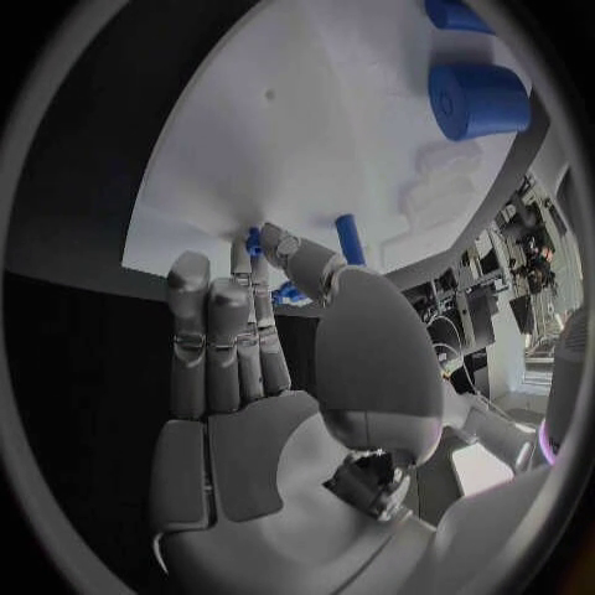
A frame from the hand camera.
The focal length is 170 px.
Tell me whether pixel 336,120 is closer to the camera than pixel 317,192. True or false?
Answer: true
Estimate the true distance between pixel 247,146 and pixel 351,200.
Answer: 90 mm
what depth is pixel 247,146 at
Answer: 69 mm
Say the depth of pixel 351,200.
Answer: 124 mm
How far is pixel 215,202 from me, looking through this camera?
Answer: 94 mm
